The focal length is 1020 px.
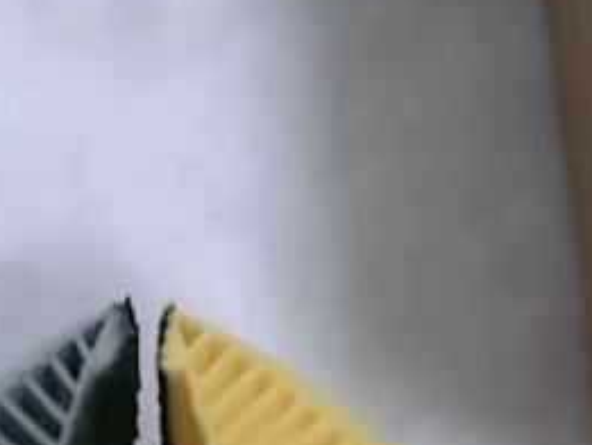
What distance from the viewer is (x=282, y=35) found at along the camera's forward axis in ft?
0.502

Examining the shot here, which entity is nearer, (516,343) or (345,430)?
(345,430)

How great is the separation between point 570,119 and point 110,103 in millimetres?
66

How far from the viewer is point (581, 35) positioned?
13.3cm

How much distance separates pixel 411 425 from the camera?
0.490 feet

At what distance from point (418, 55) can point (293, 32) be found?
0.74 inches

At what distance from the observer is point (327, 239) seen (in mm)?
151

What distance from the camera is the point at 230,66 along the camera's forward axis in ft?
0.502

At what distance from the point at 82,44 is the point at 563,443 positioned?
0.090 meters

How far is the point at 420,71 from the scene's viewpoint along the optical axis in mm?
153

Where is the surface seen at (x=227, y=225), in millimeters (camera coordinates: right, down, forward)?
(-10, 1, 152)

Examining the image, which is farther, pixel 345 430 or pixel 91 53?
pixel 91 53

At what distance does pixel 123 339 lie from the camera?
12.1 cm

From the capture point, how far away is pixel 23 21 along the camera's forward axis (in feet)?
0.505

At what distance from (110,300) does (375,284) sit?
3.9 centimetres

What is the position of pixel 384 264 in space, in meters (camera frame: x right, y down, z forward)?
(0.013, 0.006, 0.151)

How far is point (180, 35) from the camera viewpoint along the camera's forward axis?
0.502 feet

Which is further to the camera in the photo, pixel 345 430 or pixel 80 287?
pixel 80 287

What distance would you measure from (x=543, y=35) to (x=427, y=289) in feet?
0.134

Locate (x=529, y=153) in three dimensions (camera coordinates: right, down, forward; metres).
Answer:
(0.034, -0.010, 0.152)

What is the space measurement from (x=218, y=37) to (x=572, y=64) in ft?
0.167
